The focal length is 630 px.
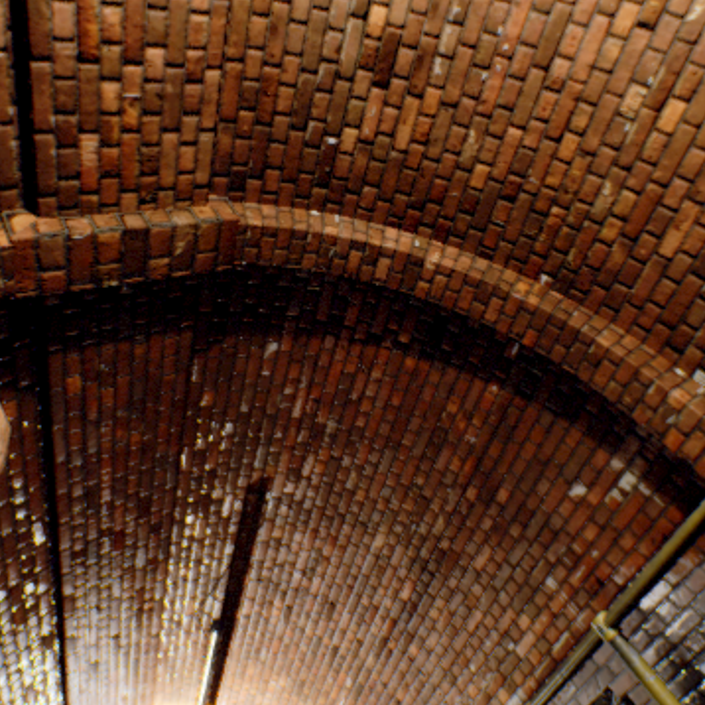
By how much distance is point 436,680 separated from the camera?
5780 mm

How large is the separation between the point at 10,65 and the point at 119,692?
616 centimetres

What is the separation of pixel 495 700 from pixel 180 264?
4160 mm

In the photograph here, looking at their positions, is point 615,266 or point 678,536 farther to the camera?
point 615,266

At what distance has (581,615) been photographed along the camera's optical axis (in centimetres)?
423

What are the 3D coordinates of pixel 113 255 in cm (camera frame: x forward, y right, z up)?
(306, -117, 49)

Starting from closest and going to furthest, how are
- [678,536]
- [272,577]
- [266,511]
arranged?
1. [678,536]
2. [266,511]
3. [272,577]

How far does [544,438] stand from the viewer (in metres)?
4.01

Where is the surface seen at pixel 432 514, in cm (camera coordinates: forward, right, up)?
(495, 61, -120)

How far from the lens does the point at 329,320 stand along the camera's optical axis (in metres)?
4.13

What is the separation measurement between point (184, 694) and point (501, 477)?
5256 mm

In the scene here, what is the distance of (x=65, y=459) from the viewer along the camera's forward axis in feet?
13.4

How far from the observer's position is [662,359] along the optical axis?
3.25 meters

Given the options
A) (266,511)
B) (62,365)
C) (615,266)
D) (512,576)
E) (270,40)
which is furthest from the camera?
(266,511)

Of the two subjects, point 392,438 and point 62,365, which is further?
point 392,438

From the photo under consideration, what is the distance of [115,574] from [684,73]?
5138 millimetres

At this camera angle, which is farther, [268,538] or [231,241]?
[268,538]

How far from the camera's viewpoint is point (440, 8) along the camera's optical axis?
2848 mm

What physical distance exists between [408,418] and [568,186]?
79.7 inches

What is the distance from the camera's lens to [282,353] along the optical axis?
14.2ft

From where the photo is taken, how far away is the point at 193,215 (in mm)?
3207

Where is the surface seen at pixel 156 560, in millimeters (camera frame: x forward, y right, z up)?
(5404, -1589, -1653)

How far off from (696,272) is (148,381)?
313 cm
